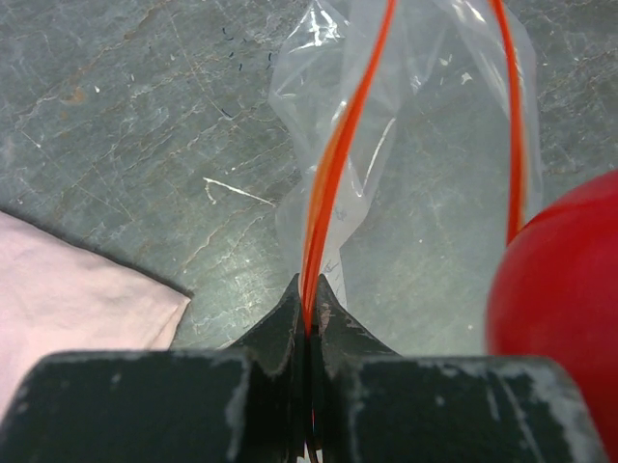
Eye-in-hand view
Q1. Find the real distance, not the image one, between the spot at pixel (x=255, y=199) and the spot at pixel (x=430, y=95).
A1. Roughly 184 mm.

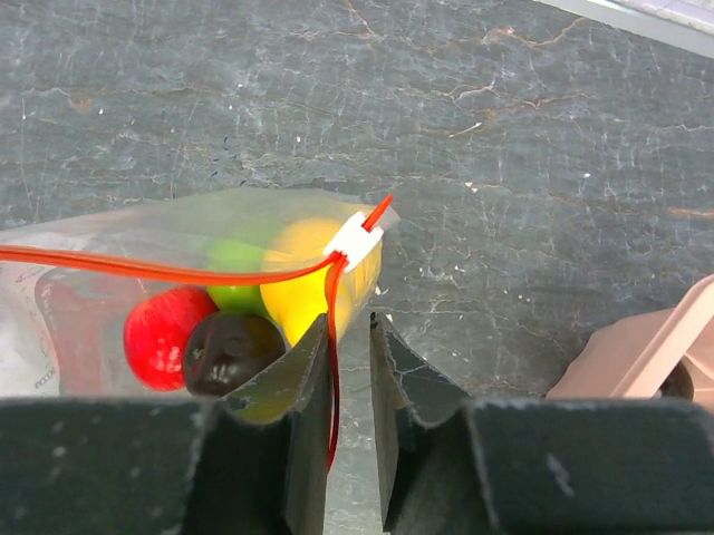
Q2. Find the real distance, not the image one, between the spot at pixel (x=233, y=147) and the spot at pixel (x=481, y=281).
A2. Roughly 255 mm.

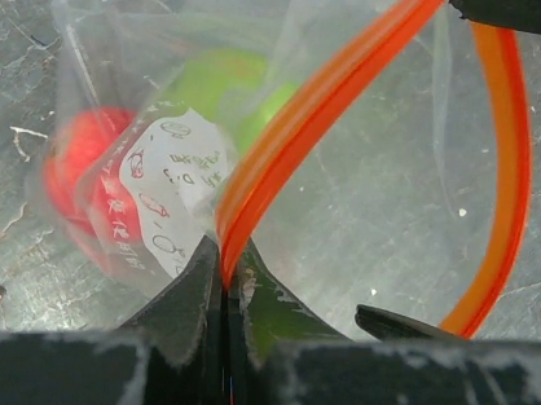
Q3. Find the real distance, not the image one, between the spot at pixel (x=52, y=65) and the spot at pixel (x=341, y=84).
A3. Roughly 277 mm.

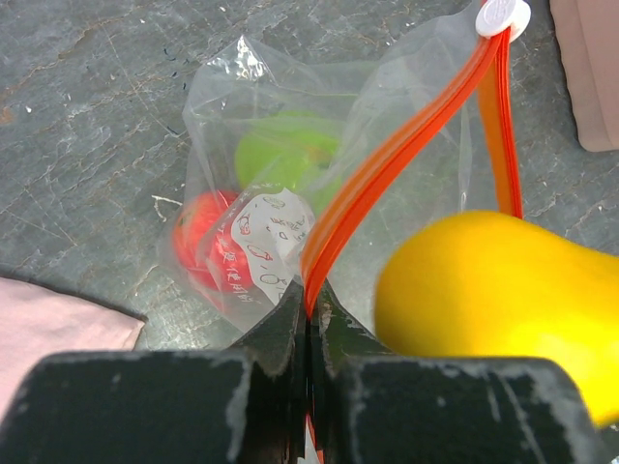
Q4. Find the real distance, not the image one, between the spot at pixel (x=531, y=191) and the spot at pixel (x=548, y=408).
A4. Roughly 444 mm.

